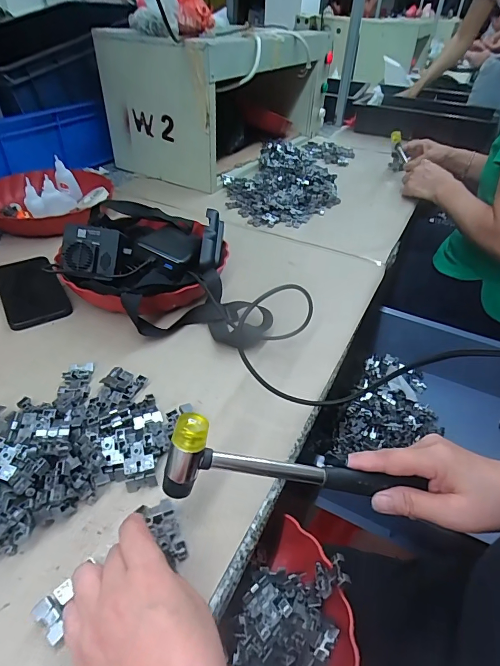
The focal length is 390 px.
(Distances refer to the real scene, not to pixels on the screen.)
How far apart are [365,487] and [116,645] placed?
194 mm

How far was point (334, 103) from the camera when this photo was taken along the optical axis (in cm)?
148.9

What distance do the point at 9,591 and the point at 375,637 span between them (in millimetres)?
292

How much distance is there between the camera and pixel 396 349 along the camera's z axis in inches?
33.12

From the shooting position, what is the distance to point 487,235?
0.70 m

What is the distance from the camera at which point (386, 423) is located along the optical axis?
0.69 metres

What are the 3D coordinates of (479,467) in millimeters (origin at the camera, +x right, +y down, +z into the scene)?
(170, 100, 287)

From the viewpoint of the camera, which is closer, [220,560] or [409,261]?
[220,560]

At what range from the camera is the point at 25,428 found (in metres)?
0.37

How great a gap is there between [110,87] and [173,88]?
0.641ft

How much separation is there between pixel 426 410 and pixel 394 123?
108.0 centimetres

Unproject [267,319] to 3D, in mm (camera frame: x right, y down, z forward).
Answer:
(23, -19, 513)

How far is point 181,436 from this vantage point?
26.9cm

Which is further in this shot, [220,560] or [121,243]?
[121,243]

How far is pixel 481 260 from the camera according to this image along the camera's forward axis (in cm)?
80.4

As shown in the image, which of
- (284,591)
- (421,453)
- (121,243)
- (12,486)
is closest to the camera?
(421,453)

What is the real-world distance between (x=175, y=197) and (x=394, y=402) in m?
0.65

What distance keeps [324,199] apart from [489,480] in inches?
27.82

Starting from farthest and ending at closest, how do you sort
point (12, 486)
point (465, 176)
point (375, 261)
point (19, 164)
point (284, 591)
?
point (465, 176) → point (19, 164) → point (375, 261) → point (284, 591) → point (12, 486)

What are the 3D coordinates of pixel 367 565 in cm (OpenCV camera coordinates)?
(12.8, 25.3, 42.0)

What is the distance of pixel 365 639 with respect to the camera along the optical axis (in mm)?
327

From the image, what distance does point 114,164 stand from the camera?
3.334 feet

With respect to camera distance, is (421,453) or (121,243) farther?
(121,243)
